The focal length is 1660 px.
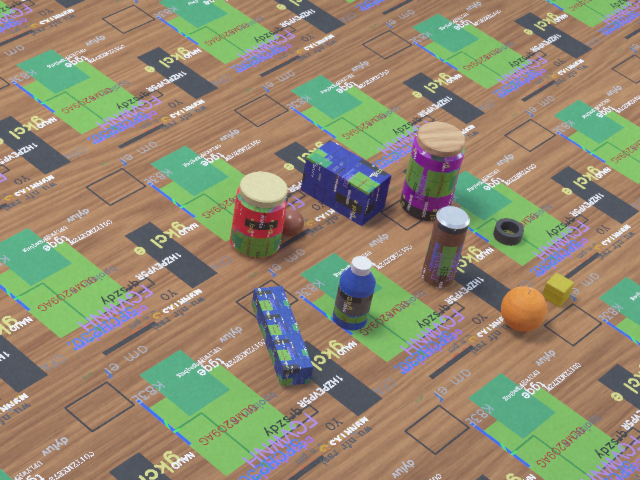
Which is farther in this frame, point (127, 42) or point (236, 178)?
point (127, 42)

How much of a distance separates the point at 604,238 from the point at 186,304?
74.4cm

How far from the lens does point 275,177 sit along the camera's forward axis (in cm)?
260.9

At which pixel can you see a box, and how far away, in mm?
(282, 336), 2466 mm

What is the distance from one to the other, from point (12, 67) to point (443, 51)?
815 mm

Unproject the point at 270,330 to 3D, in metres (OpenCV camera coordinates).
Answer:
(-0.074, 0.135, 2.472)

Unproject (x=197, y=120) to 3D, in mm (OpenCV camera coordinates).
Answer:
(-213, -208, 2888)

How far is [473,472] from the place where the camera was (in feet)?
7.766

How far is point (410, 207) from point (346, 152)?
5.53 inches

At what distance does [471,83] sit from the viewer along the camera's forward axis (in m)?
3.097

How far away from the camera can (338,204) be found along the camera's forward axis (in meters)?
2.746

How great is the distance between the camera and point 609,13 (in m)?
3.356

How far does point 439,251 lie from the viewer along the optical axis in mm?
2600

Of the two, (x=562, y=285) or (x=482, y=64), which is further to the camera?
(x=482, y=64)

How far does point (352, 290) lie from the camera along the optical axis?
249.7 centimetres

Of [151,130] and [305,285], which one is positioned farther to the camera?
[151,130]

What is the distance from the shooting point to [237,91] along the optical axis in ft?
9.741

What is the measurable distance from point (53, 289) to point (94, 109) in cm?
46.0
